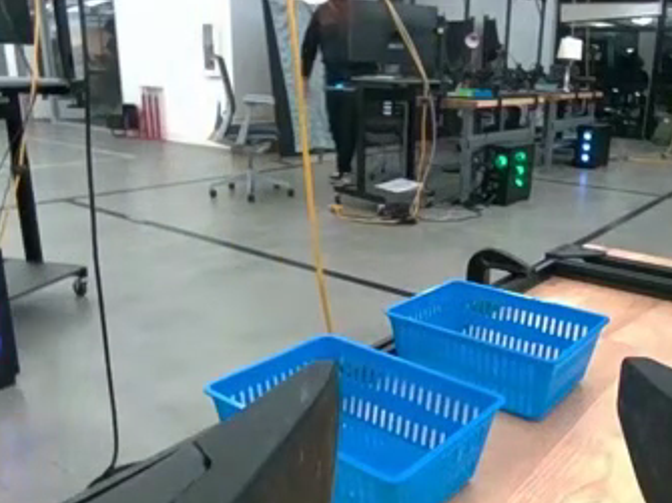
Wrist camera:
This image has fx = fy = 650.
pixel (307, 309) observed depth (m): 3.0
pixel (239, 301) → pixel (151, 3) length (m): 4.2
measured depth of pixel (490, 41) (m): 5.3
